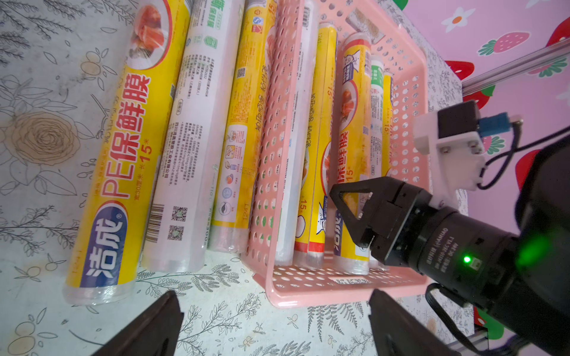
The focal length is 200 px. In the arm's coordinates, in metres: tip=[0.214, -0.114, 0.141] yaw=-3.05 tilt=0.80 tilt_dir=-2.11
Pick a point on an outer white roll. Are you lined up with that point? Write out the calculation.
Outer white roll: at (185, 193)
Spot straight below the gripper: (213, 252)
Gap right in the image: about -0.035 m
Gap up in the image: about 0.051 m
Image right, in the arm's axes = (cos(yaw), sin(yaw)) = (cos(-3.05), sin(-3.05)) = (-0.996, -0.091)
Image up, in the arm's axes = (-sin(yaw), cos(yaw)) = (0.091, -0.996)
Move = gap right * image right + gap up * image up = -0.035 * (-0.996, -0.091) + 0.051 * (0.091, -0.996) = (0.040, -0.048) m
Target = tip + move = (0.214, -0.114) + (0.040, -0.048) = (0.254, -0.162) m
Length of the move = sqrt(0.040^2 + (-0.048)^2) = 0.062 m
Lined up (within 0.02 m)? 0.062 >= 0.02, so no
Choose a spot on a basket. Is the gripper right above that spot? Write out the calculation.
Basket: at (295, 287)
Spot straight below the gripper: (213, 252)
Gap right in the image: about 0.055 m
Gap up in the image: about -0.022 m
Image right, in the arm's axes = (cos(yaw), sin(yaw)) = (cos(-3.05), sin(-3.05)) = (-0.996, -0.091)
Image up, in the arm's axes = (-sin(yaw), cos(yaw)) = (0.091, -0.996)
Move = gap right * image right + gap up * image up = 0.055 * (-0.996, -0.091) + (-0.022) * (0.091, -0.996) = (-0.057, 0.017) m
Target = tip + move = (0.214, -0.114) + (-0.057, 0.017) = (0.157, -0.097) m
Length of the move = sqrt((-0.057)^2 + 0.017^2) = 0.059 m
Lined up (within 0.02 m)? 0.059 >= 0.02, so no
